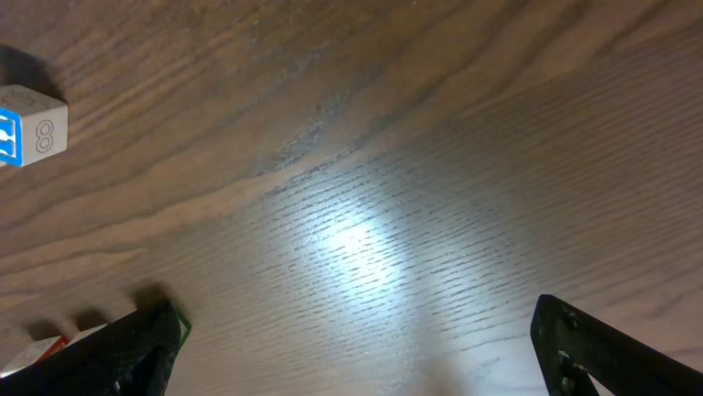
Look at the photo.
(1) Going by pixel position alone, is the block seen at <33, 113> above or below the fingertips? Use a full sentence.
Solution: In the 2D image, the block seen at <33, 113> is above the fingertips.
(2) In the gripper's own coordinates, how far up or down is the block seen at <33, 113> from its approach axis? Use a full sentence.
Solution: The gripper's vertical error to the block seen at <33, 113>, expressed in its own frame, is 3.4 centimeters up.
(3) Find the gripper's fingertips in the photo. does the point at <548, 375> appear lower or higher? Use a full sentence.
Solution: In the photo, the point at <548, 375> appears lower than the gripper's fingertips.
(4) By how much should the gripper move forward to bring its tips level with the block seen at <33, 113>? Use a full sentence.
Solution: The approach depth from the fingertips to the block seen at <33, 113> is about 10.9 centimeters.
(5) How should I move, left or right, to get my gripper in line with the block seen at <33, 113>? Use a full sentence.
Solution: Compared with the jaws, the block seen at <33, 113> is off to the left.
